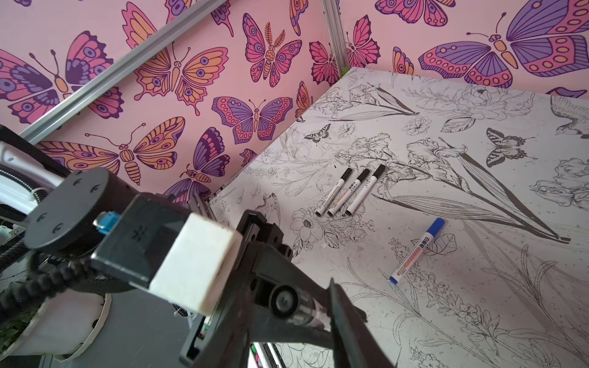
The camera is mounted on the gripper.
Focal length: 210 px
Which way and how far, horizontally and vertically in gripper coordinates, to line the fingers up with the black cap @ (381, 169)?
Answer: 215 millimetres right and 106 millimetres down
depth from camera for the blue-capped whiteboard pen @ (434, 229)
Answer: 359 millimetres
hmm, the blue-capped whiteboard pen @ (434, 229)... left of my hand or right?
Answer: Right
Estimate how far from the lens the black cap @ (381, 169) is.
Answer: 471 millimetres
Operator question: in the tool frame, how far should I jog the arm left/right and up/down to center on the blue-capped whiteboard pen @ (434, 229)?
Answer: 256 millimetres right and 147 millimetres down
